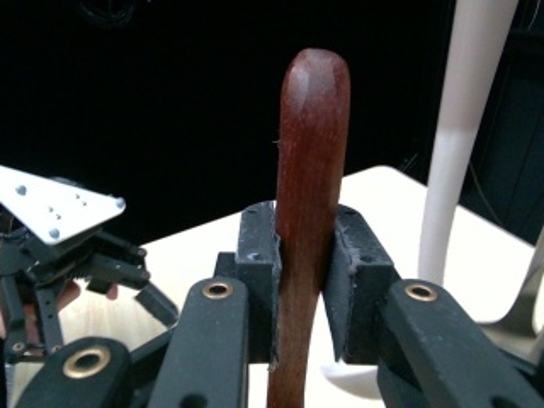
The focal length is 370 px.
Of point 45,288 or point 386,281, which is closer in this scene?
point 386,281

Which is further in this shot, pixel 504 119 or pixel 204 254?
pixel 504 119

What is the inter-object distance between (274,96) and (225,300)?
3.786ft

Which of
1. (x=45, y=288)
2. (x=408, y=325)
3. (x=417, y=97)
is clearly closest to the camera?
(x=408, y=325)

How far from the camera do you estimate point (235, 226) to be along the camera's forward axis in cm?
54.1

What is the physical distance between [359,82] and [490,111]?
1.483 ft

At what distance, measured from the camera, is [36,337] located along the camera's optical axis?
243 mm

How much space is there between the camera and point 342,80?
0.248 feet

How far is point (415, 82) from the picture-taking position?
1.382 metres

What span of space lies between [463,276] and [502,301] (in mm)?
46

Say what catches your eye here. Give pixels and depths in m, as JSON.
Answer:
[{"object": "upright brown spoon", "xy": [310, 162], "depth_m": 0.078}]

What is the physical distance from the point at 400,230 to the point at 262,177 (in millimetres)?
814

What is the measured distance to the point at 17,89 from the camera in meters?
0.856

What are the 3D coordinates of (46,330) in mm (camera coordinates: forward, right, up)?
(242, -151, -85)

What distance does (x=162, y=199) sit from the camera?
1.160m

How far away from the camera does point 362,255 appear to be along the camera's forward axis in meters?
0.076

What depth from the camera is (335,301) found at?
0.083 m

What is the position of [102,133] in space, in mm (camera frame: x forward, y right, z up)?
(988, -460, 192)
